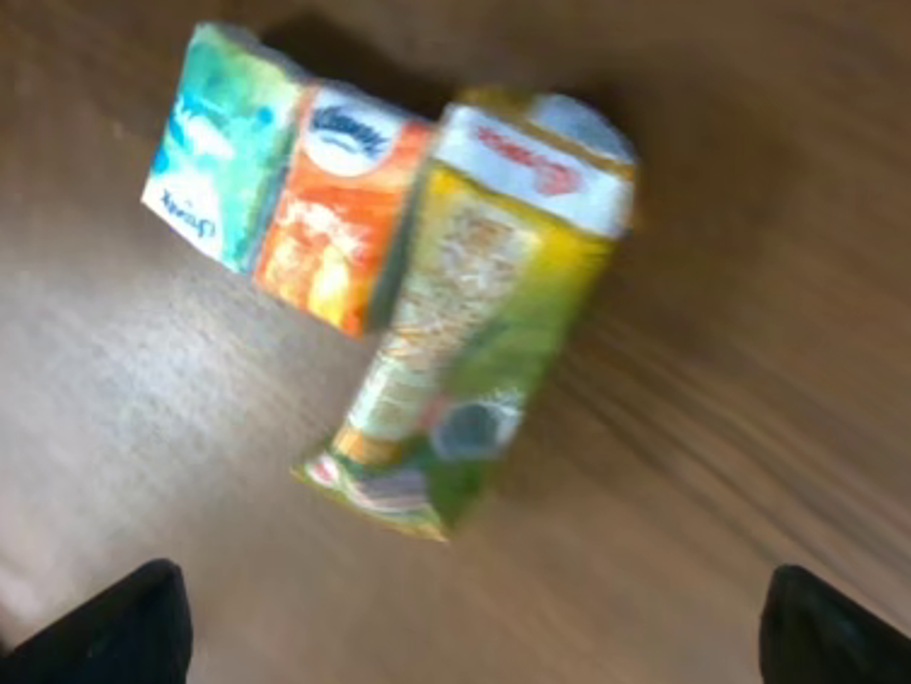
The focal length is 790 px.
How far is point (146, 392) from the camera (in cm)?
35.7
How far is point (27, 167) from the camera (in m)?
0.377
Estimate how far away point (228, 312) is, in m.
0.326
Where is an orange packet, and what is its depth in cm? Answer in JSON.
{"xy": [358, 153], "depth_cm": 24.1}
